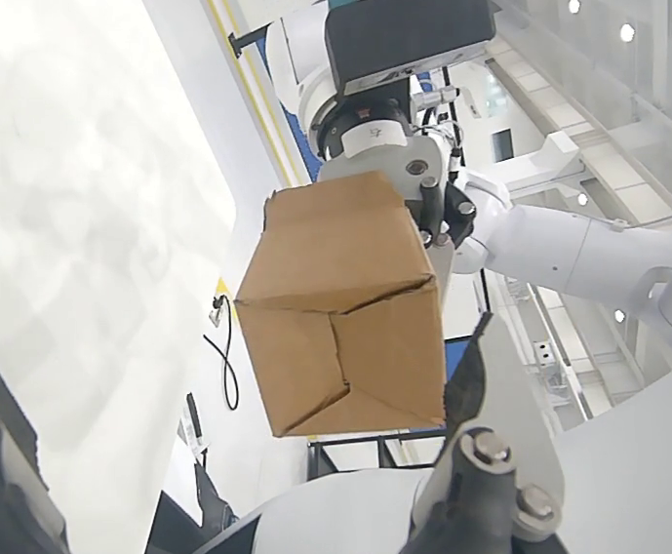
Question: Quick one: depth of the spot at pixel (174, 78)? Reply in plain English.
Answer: The spot at pixel (174, 78) sits 60.9 centimeters from the camera.

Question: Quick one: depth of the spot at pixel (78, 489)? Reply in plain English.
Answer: The spot at pixel (78, 489) sits 29.4 centimeters from the camera.

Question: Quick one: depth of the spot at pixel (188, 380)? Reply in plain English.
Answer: The spot at pixel (188, 380) sits 48.5 centimeters from the camera.

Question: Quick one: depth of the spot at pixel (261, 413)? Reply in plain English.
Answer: The spot at pixel (261, 413) sits 207.5 centimeters from the camera.

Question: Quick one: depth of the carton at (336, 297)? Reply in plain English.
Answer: The carton at (336, 297) sits 19.8 centimeters from the camera.

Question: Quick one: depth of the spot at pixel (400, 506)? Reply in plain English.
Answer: The spot at pixel (400, 506) sits 46.4 centimeters from the camera.

